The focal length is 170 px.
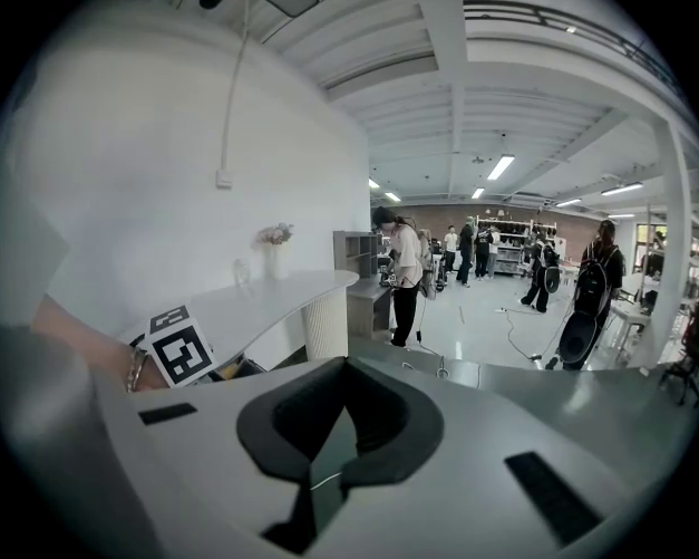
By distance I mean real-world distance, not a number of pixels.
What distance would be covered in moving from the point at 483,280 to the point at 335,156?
15.532 ft

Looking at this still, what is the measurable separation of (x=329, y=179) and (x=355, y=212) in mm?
558

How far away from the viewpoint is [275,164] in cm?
94.0

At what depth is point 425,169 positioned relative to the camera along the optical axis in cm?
318.8

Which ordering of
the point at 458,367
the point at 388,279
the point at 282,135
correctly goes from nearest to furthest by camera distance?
the point at 282,135 → the point at 458,367 → the point at 388,279

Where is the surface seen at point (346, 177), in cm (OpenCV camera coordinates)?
(-3.6, -110.6, 167.3)

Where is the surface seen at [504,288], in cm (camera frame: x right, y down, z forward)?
(376.9, 22.7, 326.0)

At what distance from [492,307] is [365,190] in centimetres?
294.8

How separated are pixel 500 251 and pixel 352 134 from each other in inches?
212.07

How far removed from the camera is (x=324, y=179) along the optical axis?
4.547ft

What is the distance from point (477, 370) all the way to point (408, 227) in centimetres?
138.0

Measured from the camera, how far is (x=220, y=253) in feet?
2.461

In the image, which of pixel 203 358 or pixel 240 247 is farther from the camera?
pixel 240 247

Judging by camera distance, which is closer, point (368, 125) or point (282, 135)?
point (282, 135)

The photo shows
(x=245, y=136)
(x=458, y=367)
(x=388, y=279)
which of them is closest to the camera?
(x=245, y=136)

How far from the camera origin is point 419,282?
169.0 centimetres

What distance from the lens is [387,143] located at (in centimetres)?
228.3

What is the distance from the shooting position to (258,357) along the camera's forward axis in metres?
0.960

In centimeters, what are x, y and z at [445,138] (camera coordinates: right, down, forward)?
(149.2, -217.9, 194.9)

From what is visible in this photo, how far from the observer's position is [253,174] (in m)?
0.828

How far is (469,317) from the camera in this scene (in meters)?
2.297

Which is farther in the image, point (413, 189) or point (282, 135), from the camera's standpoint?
point (413, 189)

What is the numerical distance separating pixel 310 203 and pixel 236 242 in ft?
2.261
